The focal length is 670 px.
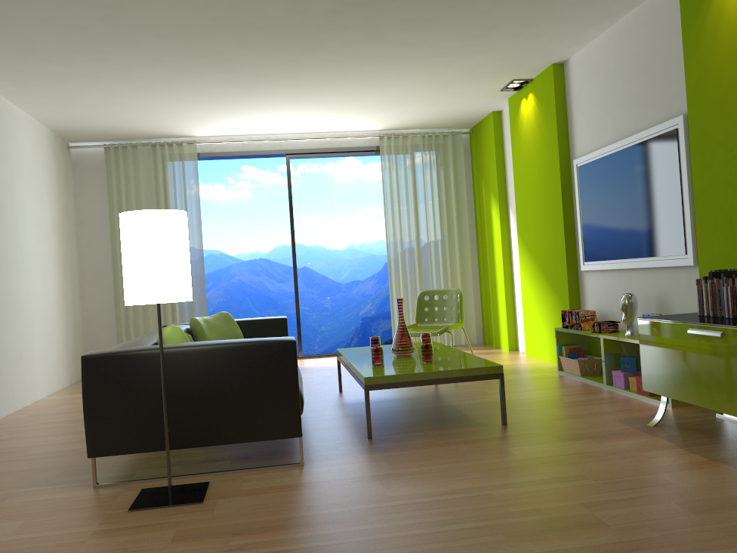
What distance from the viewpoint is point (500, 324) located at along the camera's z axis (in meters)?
7.55

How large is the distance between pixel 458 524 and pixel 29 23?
392 cm

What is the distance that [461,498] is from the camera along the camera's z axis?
8.73ft

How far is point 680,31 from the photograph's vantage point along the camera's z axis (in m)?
4.14

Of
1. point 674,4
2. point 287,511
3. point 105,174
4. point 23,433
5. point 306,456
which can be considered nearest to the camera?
point 287,511

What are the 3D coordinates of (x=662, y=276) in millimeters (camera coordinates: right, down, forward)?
(1981, 2, 4510)

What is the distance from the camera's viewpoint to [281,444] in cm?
375

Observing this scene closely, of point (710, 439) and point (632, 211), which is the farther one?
point (632, 211)

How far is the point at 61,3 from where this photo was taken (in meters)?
3.95

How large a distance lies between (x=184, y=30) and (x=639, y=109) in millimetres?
3161

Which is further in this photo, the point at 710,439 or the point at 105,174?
the point at 105,174

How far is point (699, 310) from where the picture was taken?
11.7 ft

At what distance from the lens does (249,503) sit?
109 inches

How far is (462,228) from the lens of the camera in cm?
806

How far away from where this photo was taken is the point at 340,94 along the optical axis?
6.25 metres

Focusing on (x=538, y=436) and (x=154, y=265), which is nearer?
(x=154, y=265)

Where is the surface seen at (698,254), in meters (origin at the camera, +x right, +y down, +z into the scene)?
(1.95, -0.13, 3.95)

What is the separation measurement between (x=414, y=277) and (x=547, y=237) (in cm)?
222

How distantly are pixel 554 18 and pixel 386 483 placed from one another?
11.4 ft

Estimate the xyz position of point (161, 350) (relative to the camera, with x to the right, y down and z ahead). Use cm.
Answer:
(-91, 32, 293)

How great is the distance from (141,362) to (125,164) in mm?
4983

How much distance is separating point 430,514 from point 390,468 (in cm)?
66

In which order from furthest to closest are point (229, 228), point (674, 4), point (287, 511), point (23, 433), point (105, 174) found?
point (229, 228) → point (105, 174) → point (23, 433) → point (674, 4) → point (287, 511)
